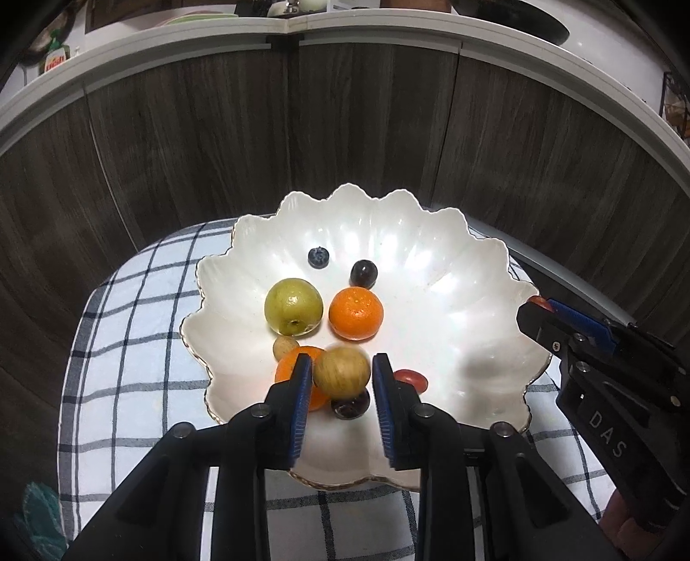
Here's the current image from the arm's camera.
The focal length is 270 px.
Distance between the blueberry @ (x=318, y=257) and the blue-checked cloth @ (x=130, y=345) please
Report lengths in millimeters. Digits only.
226
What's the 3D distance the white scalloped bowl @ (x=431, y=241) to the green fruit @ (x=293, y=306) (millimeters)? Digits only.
169
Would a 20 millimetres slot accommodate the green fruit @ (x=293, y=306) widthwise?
Nope
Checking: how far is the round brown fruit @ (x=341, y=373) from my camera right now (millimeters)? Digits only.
111
